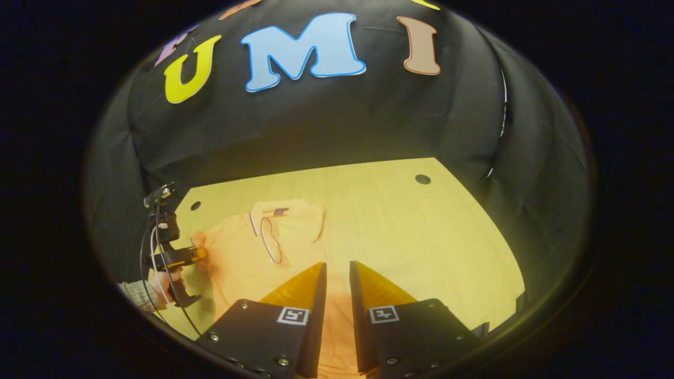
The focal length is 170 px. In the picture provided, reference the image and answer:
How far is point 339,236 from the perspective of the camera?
0.384 metres

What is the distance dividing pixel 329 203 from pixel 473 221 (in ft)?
1.386

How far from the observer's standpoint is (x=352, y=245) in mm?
361

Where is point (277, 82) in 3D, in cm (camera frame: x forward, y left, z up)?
(36.6, 17.5, 36.6)

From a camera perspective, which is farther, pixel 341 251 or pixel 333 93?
pixel 333 93

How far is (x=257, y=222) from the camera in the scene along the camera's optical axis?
0.411 m

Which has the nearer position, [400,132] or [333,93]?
[333,93]

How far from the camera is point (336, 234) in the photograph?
389 millimetres

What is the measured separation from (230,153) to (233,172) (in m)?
0.104

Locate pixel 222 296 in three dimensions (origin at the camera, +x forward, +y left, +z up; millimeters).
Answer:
(238, 256, -259)

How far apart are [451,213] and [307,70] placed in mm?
609

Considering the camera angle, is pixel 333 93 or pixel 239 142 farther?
pixel 239 142

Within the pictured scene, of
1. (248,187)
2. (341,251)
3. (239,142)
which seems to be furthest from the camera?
(248,187)

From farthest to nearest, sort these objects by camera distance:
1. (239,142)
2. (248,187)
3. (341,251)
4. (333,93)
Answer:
(248,187)
(239,142)
(333,93)
(341,251)

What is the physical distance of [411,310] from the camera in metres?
0.063

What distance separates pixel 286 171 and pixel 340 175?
0.712 ft

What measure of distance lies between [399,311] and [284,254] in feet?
1.063

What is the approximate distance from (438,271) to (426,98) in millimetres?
585

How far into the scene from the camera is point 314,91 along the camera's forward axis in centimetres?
40.8

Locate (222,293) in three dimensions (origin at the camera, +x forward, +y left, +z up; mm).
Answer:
(245, 256, -252)

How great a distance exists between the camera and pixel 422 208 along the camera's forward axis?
42.5 cm

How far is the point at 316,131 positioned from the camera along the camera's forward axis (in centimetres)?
52.3

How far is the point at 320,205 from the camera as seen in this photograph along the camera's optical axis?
0.433m
